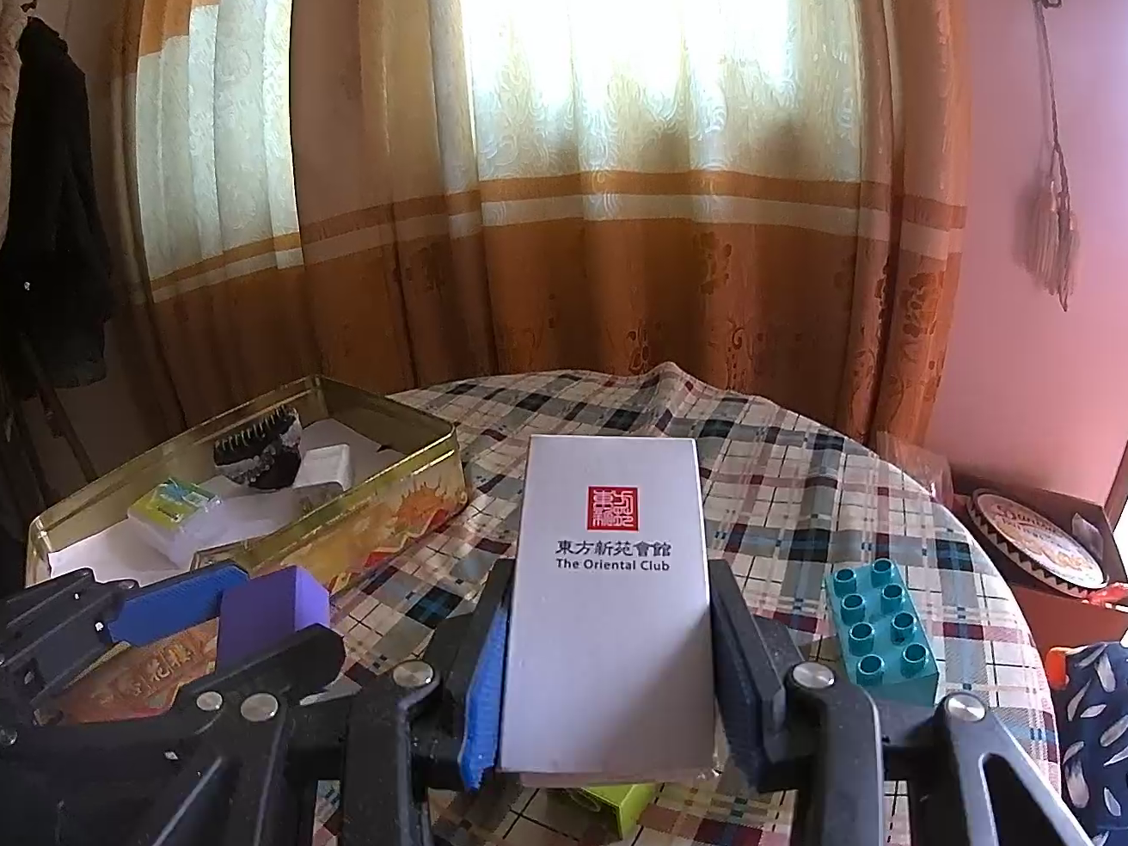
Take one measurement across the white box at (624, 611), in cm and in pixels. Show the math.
Real span: about 3.9 cm
Edges: (511, 611), (708, 611)
Span in the image = 708 - 511 = 197 px
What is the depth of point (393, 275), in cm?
77.4
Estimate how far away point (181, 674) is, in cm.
16.5
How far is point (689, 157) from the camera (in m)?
0.579
